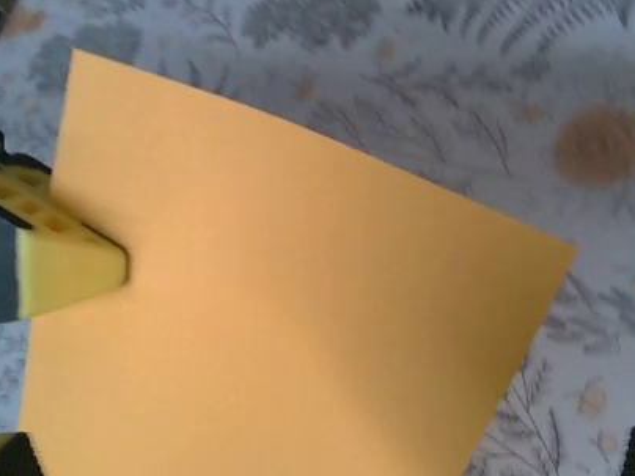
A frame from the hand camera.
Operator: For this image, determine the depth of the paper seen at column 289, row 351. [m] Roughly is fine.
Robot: Depth: 0.20 metres.
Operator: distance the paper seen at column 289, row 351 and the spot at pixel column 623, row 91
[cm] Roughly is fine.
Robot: approx 24 centimetres
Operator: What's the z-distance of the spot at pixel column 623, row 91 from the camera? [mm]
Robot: Around 320 millimetres.
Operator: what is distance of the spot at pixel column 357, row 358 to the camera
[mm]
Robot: The spot at pixel column 357, row 358 sits about 189 millimetres away.
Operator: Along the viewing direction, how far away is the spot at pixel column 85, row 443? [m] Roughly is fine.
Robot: Approximately 0.26 metres.
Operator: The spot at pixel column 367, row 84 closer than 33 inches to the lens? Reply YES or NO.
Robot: YES
